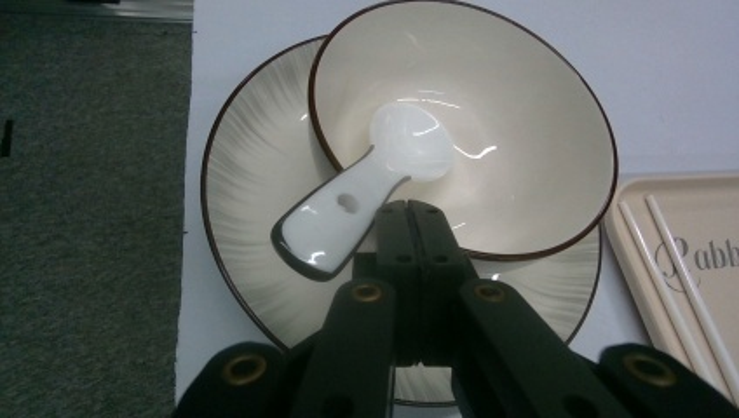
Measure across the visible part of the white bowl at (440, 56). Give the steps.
Physical size ≈ 11.8 cm
Edge pixels: (330, 35), (605, 208)
Apparent size = √((605 − 330)² + (208 − 35)²) = 325 px
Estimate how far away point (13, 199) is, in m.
0.79
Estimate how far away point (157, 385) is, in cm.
71.1
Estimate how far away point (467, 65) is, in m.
0.18
